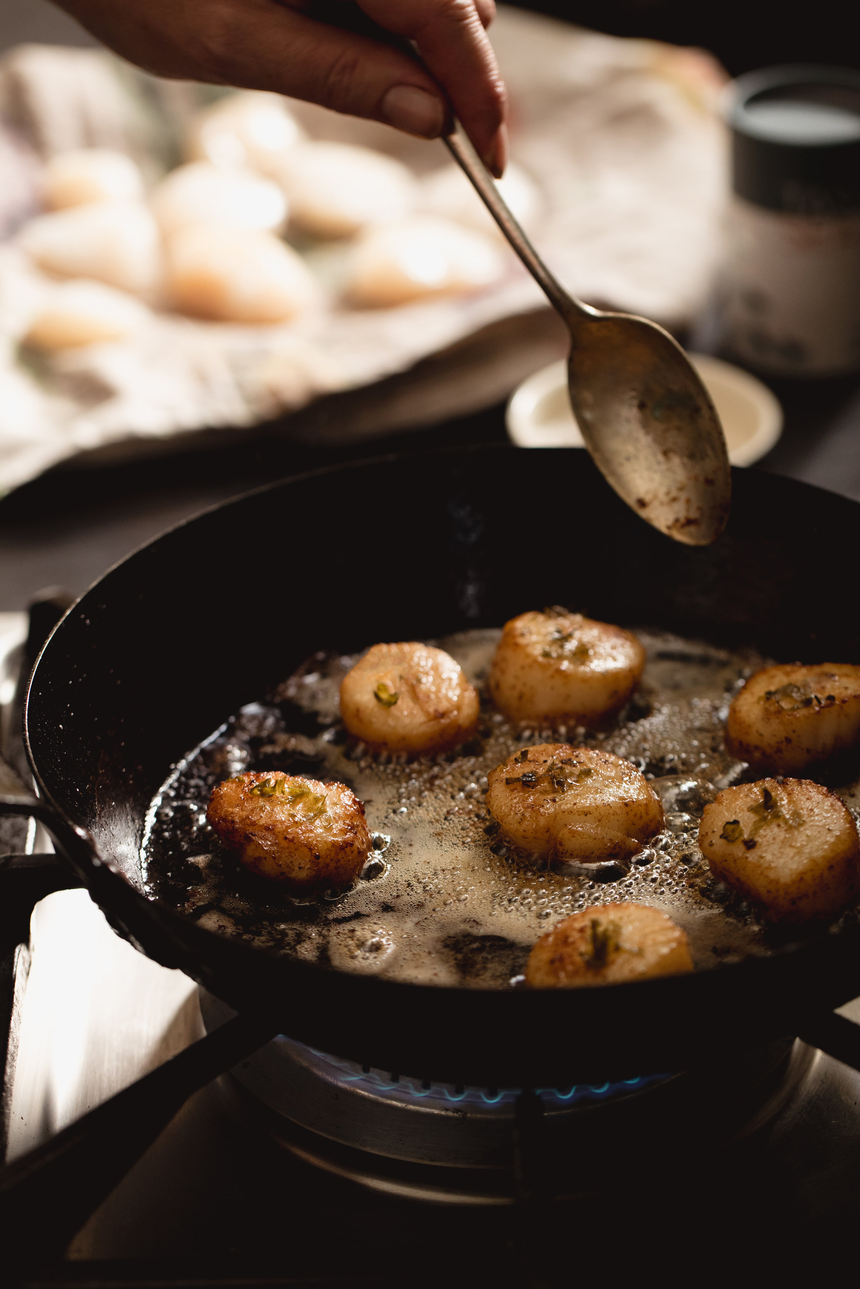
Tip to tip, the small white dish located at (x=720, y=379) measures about 10.1 cm.
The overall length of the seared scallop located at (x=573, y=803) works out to 4.3 cm.
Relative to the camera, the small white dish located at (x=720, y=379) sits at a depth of 63.6 cm.
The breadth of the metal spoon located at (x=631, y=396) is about 3.5 cm.
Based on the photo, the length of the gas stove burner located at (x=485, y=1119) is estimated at 12.0 cm.
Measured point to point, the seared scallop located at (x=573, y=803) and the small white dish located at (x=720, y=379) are 27.9 cm apart.
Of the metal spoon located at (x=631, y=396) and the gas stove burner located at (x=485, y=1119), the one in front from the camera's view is the gas stove burner.
